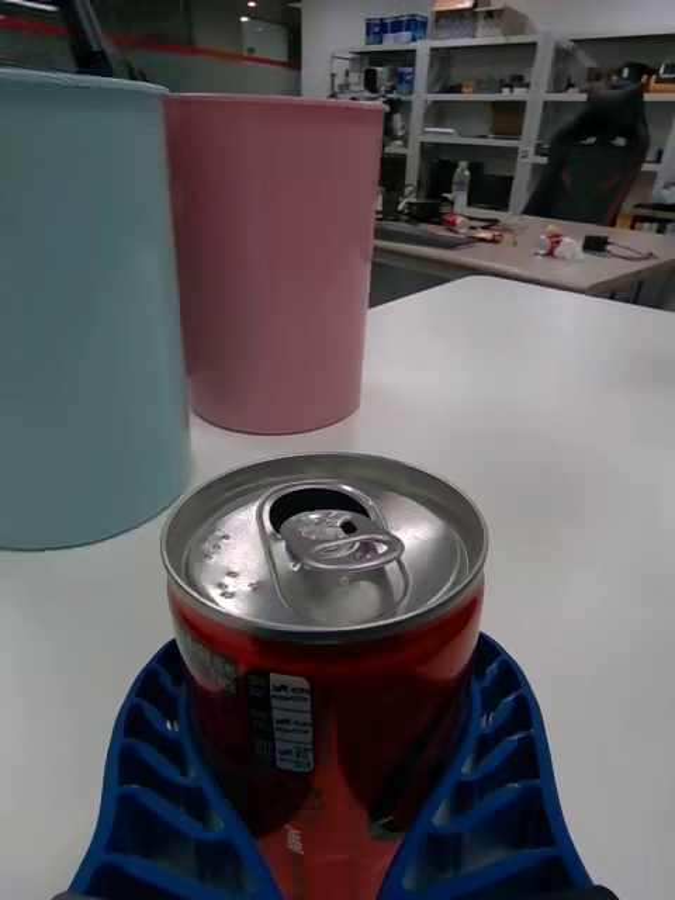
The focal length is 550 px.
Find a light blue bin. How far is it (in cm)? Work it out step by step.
Pixel: (94, 414)
Edge pixels: (94, 78), (94, 540)
Apparent size = 540 - 78 = 462 px
Real size ~ 22.1 cm
Depth = focal length * real size / apparent size = 550 * 22.1 / 462 = 26.3 cm
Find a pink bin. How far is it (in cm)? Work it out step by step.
Pixel: (274, 227)
Edge pixels: (256, 431), (276, 97)
Apparent size = sqrt((276 - 256)**2 + (431 - 97)**2) = 335 px
Real size ~ 21.7 cm
Depth = focal length * real size / apparent size = 550 * 21.7 / 335 = 35.6 cm
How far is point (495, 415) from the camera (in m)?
0.47
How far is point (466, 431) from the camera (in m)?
0.44
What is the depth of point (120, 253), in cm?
25.4
